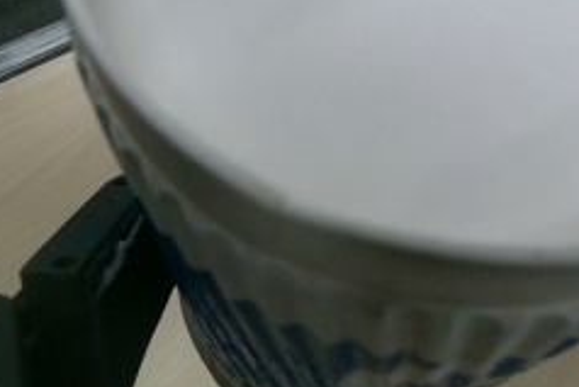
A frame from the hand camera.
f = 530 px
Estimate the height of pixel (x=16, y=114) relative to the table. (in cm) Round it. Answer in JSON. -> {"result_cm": 0}
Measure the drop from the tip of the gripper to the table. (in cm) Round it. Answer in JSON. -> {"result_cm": 28}
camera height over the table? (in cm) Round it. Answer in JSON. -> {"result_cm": 38}
